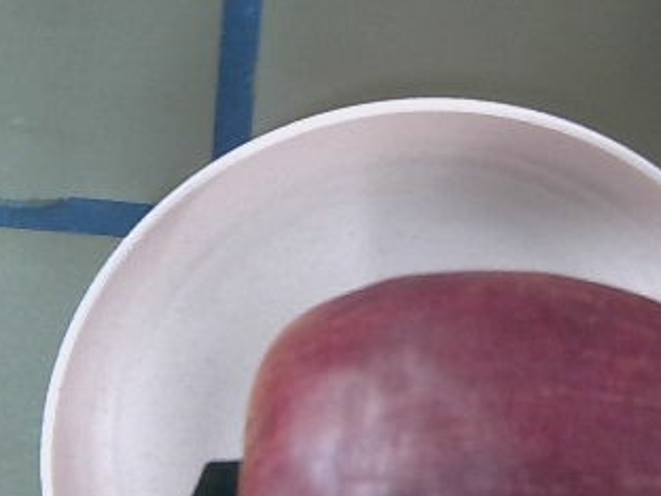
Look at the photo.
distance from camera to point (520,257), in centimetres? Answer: approximately 26.6 centimetres
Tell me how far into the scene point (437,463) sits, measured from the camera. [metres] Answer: approximately 0.117 metres
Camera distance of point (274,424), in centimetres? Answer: approximately 13.0 centimetres
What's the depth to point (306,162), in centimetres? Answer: approximately 24.8 centimetres
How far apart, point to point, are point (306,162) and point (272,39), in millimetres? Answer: approximately 37 millimetres
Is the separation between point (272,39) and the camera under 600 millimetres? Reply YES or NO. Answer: YES
